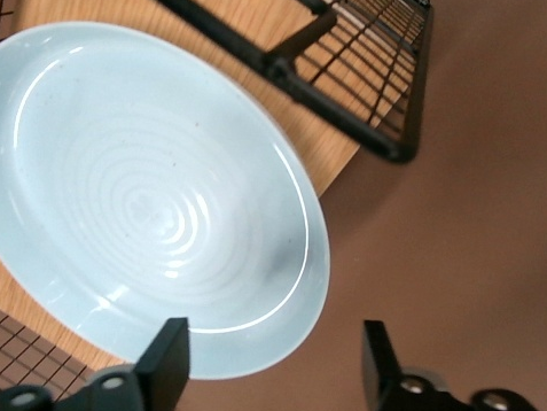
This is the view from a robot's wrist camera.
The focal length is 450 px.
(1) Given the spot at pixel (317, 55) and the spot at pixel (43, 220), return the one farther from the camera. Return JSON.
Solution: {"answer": "spot at pixel (43, 220)"}
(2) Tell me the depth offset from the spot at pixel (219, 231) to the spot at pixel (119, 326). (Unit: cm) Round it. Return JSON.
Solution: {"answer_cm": 4}
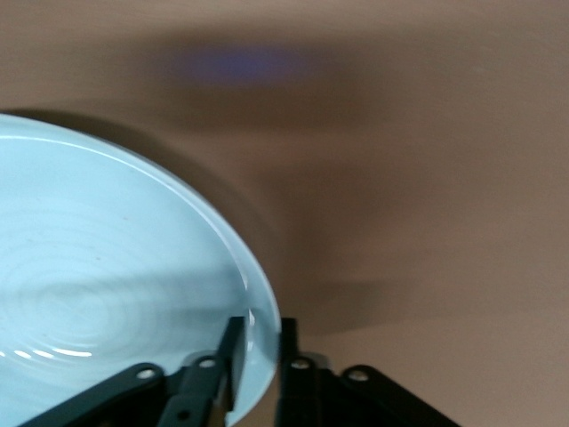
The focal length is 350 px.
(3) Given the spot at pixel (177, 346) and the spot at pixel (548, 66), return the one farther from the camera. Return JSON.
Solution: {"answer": "spot at pixel (177, 346)"}
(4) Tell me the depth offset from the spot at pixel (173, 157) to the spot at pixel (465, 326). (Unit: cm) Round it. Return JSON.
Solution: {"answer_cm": 5}
